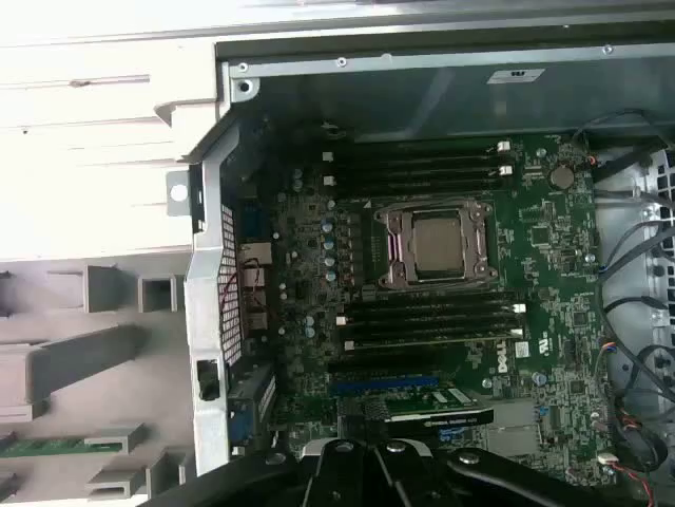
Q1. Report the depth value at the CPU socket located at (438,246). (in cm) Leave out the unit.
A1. 35.3

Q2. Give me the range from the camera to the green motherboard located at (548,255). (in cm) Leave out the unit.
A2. 36.2

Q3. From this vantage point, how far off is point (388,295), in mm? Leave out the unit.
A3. 356

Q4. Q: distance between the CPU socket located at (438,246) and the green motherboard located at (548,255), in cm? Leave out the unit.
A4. 10.0

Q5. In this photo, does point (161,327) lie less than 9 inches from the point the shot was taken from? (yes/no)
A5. No

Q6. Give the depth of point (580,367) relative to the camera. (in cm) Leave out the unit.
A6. 35.9

